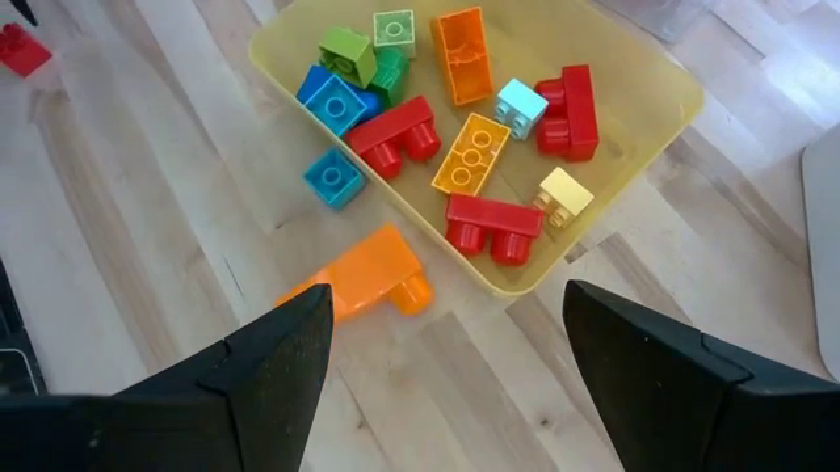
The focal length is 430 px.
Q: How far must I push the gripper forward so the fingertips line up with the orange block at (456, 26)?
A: About 24.1 cm along the axis.
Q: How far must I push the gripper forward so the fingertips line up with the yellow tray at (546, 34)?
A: About 29.0 cm along the axis.
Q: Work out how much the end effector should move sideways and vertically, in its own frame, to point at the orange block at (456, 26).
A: It's 1.6 cm to the right and 8.7 cm up.
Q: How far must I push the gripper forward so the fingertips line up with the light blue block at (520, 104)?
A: About 21.8 cm along the axis.
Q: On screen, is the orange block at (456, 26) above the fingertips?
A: Yes.
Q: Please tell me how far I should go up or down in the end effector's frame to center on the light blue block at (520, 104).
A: It's 3.6 cm up in the gripper's frame.
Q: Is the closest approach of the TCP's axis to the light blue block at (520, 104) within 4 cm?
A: no
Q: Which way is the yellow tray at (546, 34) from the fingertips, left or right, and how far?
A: Close to 9.4 cm to the right.
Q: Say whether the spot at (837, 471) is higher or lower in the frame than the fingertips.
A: The spot at (837, 471) is lower in the frame.
